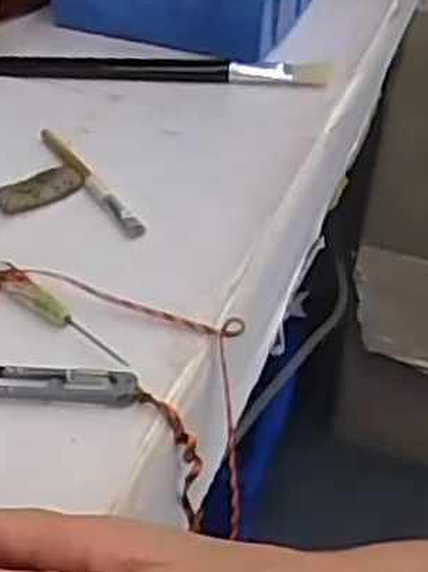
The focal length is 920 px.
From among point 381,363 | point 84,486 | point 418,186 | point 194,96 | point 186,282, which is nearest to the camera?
point 84,486

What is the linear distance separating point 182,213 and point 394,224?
58.6 cm

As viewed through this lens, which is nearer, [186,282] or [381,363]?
[186,282]

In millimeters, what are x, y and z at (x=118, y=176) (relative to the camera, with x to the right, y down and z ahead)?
(-60, -69, 576)

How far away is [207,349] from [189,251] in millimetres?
81

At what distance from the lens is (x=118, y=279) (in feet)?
1.659

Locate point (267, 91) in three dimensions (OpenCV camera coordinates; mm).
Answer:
(40, -145, 684)

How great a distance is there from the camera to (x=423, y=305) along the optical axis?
1.174 metres

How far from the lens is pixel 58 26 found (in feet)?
2.522

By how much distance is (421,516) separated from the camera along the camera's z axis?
53.65 inches

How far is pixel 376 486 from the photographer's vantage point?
135.3 cm

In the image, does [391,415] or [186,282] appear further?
[391,415]

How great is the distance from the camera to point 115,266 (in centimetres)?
51.9

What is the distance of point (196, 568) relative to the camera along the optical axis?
0.948 feet

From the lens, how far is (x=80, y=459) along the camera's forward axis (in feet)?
1.390

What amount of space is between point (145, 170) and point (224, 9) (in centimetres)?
18.0

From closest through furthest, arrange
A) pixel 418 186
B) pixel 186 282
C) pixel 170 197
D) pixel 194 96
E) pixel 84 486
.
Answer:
pixel 84 486 < pixel 186 282 < pixel 170 197 < pixel 194 96 < pixel 418 186

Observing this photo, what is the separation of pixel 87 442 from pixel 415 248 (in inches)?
30.54

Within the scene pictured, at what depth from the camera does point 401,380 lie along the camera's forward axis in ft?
4.338

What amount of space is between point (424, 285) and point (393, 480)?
0.351 meters

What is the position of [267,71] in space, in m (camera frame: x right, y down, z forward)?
(0.041, -0.163, 0.698)

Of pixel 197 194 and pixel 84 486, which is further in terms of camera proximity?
pixel 197 194
